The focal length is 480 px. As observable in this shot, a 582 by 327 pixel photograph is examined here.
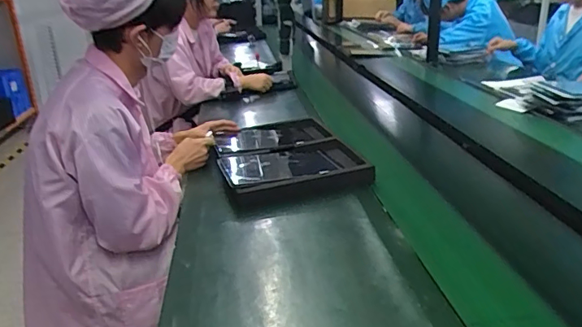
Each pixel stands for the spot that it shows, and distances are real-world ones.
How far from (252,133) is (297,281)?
67.9cm

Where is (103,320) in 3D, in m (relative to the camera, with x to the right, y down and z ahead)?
(-0.391, 0.328, 1.012)

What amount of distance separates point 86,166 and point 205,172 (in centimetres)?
31.3

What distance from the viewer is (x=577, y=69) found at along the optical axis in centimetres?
194.4

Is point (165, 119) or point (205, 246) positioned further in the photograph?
point (165, 119)

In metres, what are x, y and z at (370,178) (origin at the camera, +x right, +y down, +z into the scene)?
(0.165, 0.031, 1.009)

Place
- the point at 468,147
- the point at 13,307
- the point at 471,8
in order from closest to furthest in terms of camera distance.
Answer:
the point at 468,147 < the point at 13,307 < the point at 471,8

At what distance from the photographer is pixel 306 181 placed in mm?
997

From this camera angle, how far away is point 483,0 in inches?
100.98

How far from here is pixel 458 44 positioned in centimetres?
246.5

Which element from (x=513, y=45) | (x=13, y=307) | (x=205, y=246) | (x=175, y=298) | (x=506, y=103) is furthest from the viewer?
(x=513, y=45)

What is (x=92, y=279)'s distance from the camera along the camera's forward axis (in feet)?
3.222

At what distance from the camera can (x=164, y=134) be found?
130.5 cm

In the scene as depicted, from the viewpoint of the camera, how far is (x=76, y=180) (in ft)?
3.057

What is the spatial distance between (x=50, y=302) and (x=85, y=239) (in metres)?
0.167

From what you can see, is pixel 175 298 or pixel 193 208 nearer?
pixel 175 298

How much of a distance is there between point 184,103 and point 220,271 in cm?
120.3

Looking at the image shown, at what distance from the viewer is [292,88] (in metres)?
1.839

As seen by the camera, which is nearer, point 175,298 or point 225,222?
point 175,298

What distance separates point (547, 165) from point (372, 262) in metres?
1.249

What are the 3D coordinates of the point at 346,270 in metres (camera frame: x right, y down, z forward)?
(0.085, 0.163, 0.737)

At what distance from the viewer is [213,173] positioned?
114.2cm

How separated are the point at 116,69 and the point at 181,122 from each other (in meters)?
0.920
